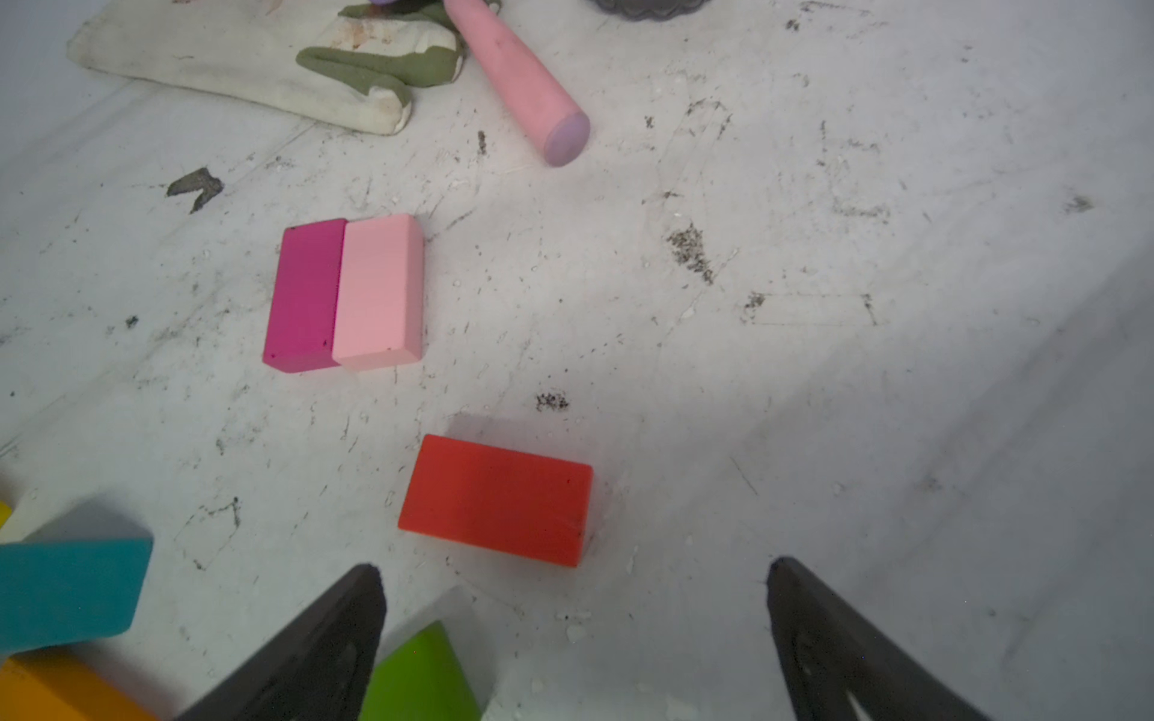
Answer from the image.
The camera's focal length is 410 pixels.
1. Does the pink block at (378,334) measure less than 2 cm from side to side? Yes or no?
No
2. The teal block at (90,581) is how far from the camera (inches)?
Approx. 5.6 in
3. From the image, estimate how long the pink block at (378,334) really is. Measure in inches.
Approx. 2.4 in
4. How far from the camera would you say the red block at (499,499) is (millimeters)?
Approx. 132 mm
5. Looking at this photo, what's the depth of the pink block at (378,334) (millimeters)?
Approx. 157 mm
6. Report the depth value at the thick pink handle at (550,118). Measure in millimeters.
Approx. 174 mm
